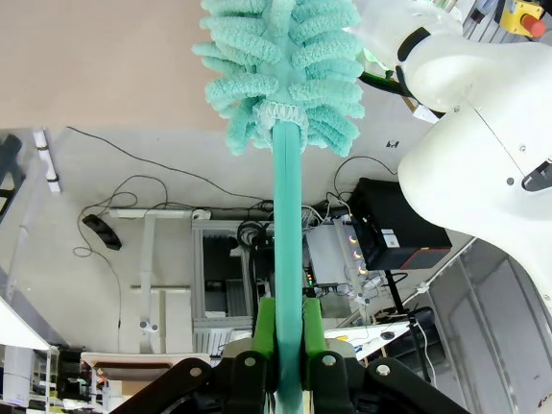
If I'm looking through this camera, how far away is the surface at 280,108?
Depth: 0.12 m.

If I'm looking through this camera, how far away is the surface at 452,367?
Depth: 3.06 m.

If I'm looking through this camera, how far away is the surface at 21,219?
Depth: 1.83 m.

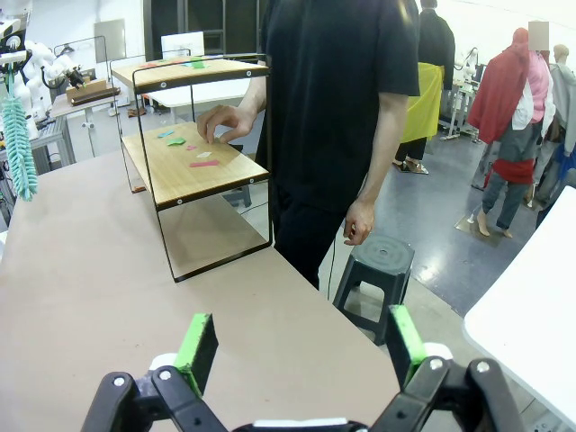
If I'm looking through this camera, how far away is the surface at 48,31?
Depth: 3.87 m.

If I'm looking through this camera, how far away is the surface at 167,157?
Depth: 0.62 m.

If I'm looking through this camera, how far away is the surface at 537,193?
Depth: 2.58 m.

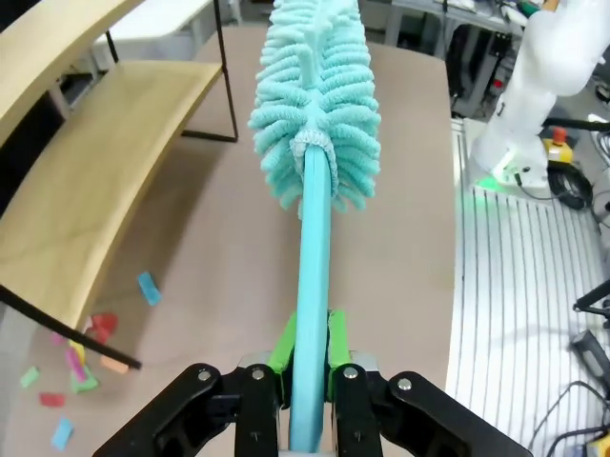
If I'm looking through this camera, how far away is the surface at 582,50?
Depth: 0.39 m.

If I'm looking through this camera, how far away is the surface at 186,249?
Depth: 0.48 m.

If I'm looking through this camera, how far away is the surface at 32,324?
Depth: 0.41 m.

